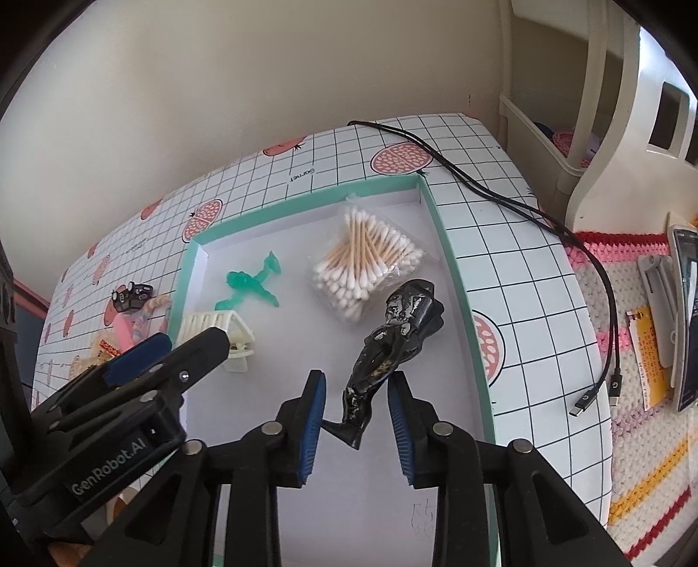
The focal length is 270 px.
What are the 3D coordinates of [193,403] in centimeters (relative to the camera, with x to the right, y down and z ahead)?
(-13.8, 8.2, 19.0)

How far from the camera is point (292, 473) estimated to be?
62 mm

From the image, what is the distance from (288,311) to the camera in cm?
20.2

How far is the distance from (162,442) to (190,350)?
50 millimetres

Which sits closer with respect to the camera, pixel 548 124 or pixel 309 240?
pixel 309 240

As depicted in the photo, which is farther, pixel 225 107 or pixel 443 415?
pixel 225 107

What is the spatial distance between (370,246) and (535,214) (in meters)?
0.158

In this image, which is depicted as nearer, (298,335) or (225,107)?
(298,335)

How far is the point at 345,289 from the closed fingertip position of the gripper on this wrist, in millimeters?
62

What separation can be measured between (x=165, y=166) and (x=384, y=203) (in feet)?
1.574

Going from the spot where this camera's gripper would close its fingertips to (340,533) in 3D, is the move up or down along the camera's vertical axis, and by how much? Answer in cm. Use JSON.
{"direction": "down", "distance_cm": 11.0}

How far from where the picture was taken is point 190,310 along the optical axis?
220 millimetres

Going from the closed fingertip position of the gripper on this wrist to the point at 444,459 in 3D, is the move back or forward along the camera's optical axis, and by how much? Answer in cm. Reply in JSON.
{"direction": "back", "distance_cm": 6.4}

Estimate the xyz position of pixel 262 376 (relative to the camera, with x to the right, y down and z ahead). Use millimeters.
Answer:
(-67, 51, 185)

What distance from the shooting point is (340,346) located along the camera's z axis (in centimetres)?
18.1

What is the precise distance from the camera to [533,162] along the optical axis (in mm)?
273

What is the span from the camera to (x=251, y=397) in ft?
0.592

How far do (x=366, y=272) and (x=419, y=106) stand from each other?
0.360 m

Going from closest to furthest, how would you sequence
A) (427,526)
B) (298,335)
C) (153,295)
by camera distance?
(427,526) → (298,335) → (153,295)

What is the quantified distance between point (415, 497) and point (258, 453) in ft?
0.389

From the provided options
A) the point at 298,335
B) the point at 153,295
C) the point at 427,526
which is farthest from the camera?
the point at 153,295

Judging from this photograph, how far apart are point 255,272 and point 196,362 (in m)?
0.135

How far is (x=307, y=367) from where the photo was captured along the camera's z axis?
18.1 cm

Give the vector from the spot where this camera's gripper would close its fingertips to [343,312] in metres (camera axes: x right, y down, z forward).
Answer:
(-0.007, -0.034, 0.040)

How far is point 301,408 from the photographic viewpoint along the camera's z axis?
8.8 cm

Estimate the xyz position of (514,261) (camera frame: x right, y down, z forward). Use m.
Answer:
(0.126, -0.036, 0.181)

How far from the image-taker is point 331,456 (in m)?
0.153
